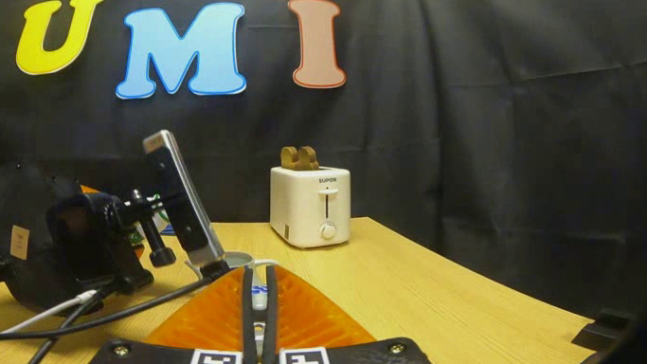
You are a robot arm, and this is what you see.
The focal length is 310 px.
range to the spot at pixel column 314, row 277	43 centimetres.
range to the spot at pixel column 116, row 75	61 centimetres.
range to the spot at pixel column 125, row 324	23 centimetres.
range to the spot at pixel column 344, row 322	10 centimetres.
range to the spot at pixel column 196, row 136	71 centimetres.
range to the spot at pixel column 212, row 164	73 centimetres.
